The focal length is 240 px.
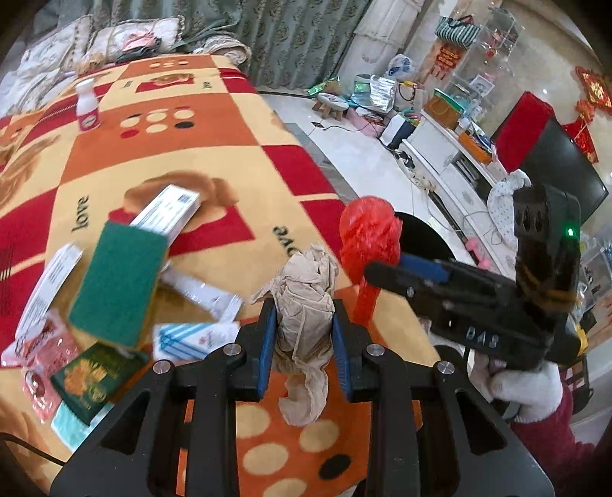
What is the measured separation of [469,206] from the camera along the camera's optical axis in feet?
4.262

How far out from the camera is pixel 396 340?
24.1cm

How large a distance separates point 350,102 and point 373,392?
85.98 inches

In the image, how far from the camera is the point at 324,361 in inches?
4.29

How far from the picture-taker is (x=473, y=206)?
127.7 cm

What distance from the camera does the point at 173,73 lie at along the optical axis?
478 millimetres

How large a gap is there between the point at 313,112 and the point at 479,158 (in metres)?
1.324

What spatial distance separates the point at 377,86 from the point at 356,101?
249mm

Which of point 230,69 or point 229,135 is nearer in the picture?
point 229,135

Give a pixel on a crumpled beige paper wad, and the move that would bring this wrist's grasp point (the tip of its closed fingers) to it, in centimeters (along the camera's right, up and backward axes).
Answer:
(306, 294), offset (0.2, 1.4, 2.1)

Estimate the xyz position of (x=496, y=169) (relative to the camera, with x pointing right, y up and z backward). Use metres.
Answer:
(1.229, 0.511, -1.057)

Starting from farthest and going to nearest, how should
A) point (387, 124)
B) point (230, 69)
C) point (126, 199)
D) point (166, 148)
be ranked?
point (387, 124) > point (230, 69) > point (166, 148) > point (126, 199)

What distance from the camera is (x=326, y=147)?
1.400m

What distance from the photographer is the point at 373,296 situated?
0.174 m

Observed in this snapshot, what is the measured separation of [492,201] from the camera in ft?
3.604

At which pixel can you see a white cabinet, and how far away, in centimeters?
(448, 153), 133.6 centimeters

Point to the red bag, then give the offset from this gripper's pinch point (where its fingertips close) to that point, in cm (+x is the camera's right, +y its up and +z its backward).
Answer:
(369, 237), offset (4.9, 4.4, -3.7)

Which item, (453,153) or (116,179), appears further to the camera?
(453,153)

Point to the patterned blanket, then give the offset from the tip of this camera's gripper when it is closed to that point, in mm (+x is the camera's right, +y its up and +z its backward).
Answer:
(214, 122), offset (-161, 267, -234)

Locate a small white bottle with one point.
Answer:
[87,105]

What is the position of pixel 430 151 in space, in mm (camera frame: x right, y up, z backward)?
(949, 732, -1456)

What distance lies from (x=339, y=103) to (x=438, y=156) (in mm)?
879
